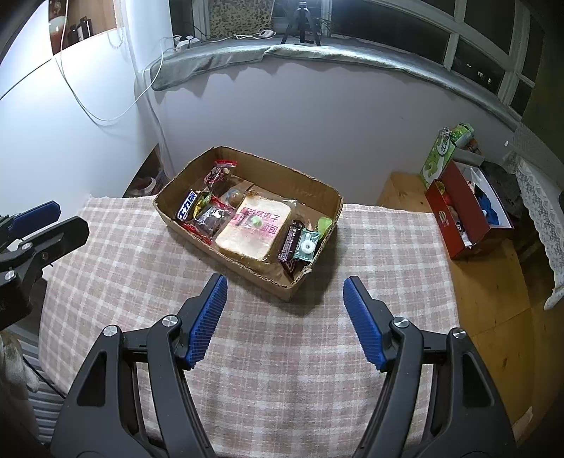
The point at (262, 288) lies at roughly 27.7cm from the camera.
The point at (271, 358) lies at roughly 23.3cm from the camera.
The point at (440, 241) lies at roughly 32.5cm from the camera.
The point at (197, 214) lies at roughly 32.3cm from the camera.
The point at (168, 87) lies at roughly 55.5cm from the camera.
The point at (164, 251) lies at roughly 32.0cm from the camera.
